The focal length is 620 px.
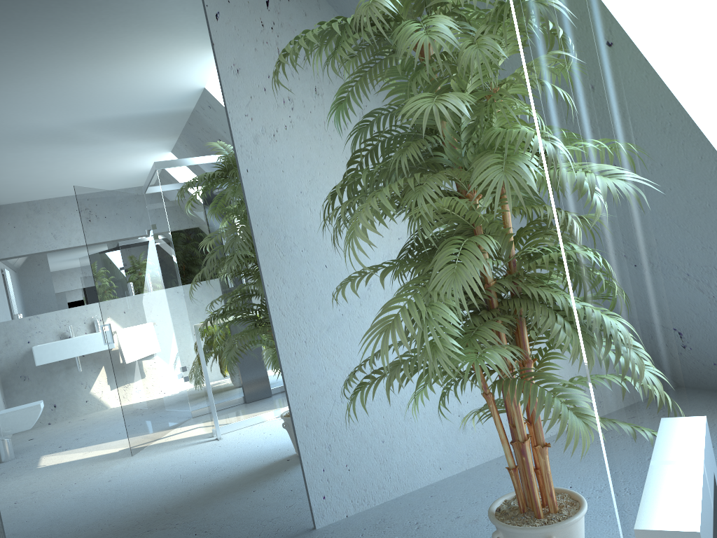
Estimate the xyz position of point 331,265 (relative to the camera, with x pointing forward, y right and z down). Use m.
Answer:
(2.74, -0.12, -0.02)

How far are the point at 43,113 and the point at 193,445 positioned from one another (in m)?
1.40

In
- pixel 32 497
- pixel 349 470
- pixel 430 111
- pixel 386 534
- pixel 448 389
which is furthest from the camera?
pixel 349 470

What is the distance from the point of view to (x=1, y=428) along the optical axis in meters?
2.20

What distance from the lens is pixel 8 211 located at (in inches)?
89.0

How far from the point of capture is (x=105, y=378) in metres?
2.35

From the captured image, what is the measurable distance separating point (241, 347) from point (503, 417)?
4.42ft

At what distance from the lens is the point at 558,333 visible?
1.57 meters

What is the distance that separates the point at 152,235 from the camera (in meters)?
2.46

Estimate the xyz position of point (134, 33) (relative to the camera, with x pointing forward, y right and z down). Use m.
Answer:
(2.49, -0.90, -0.94)

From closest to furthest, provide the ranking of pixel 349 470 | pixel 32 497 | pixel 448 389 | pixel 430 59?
pixel 430 59 → pixel 448 389 → pixel 32 497 → pixel 349 470

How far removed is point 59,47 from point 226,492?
6.07 ft

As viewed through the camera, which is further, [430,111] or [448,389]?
[448,389]

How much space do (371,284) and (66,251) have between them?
1.26 m

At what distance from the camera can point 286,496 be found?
2.59 metres

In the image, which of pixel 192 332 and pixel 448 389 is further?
pixel 192 332

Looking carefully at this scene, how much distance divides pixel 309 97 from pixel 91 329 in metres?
1.33

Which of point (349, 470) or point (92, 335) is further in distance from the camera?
point (349, 470)

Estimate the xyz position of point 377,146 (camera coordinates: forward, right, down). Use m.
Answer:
(1.95, 0.06, -0.39)

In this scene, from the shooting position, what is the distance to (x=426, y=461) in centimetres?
286

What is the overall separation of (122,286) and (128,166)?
0.47 m

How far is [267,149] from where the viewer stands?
2.66 meters

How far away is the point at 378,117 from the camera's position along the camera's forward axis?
6.68 ft
